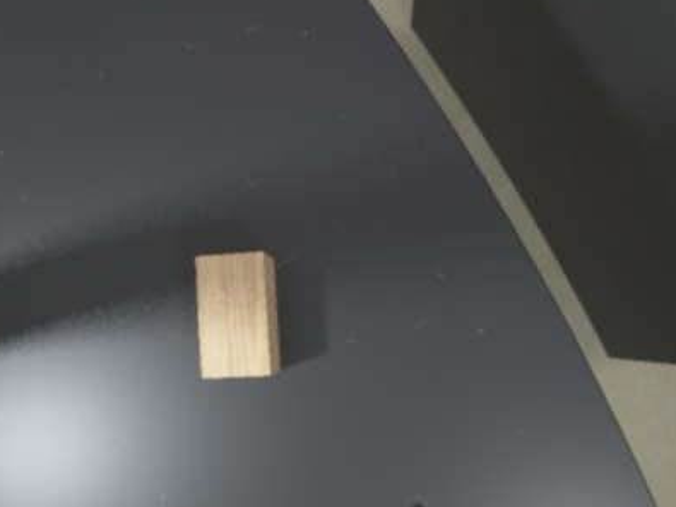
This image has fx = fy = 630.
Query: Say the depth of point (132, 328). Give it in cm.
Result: Roughly 43.1 centimeters.
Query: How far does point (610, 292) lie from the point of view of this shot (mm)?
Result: I'd estimate 1136 millimeters.
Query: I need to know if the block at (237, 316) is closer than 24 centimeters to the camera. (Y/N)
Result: N
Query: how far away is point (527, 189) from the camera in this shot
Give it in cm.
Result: It's about 129.6 centimeters away.
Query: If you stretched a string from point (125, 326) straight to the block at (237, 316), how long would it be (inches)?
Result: Somewhere around 4.0 inches.
